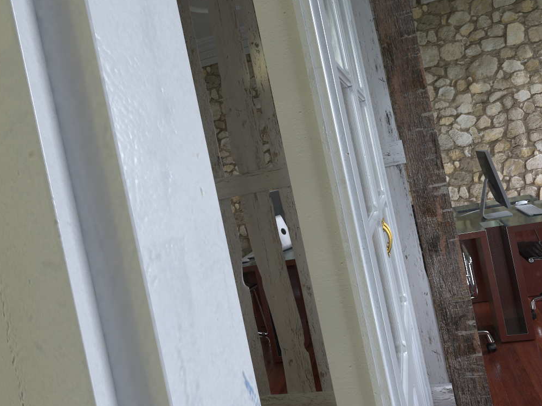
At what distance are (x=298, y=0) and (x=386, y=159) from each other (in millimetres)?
1579

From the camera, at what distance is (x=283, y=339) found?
270cm

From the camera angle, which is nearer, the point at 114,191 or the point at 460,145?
the point at 114,191

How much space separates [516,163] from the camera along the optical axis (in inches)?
192

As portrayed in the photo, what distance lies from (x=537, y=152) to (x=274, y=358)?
3.35 meters

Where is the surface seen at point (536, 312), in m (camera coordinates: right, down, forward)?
(1.90, 0.78, 3.48)

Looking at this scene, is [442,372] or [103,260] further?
[442,372]

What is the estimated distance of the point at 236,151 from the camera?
265 centimetres

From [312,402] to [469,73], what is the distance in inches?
147

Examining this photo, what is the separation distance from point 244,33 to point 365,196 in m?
4.45

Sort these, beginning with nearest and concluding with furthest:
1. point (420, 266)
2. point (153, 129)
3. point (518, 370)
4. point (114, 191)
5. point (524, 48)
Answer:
point (114, 191) → point (153, 129) → point (420, 266) → point (518, 370) → point (524, 48)

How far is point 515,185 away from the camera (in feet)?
16.1

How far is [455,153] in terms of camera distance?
502 centimetres

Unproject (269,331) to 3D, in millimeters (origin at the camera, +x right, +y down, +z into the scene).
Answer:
(-14, 936, 3551)

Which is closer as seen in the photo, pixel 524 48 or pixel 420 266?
pixel 420 266

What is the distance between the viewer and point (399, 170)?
242 centimetres

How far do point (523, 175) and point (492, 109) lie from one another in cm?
73

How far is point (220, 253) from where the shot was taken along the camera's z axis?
280mm

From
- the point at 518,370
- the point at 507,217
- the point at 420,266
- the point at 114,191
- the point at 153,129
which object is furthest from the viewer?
the point at 507,217

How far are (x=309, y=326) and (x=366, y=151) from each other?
1.41 metres

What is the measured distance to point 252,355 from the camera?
9.06 ft

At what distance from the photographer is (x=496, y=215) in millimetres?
3426

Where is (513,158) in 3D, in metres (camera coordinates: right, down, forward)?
(2.46, -0.45, 4.87)
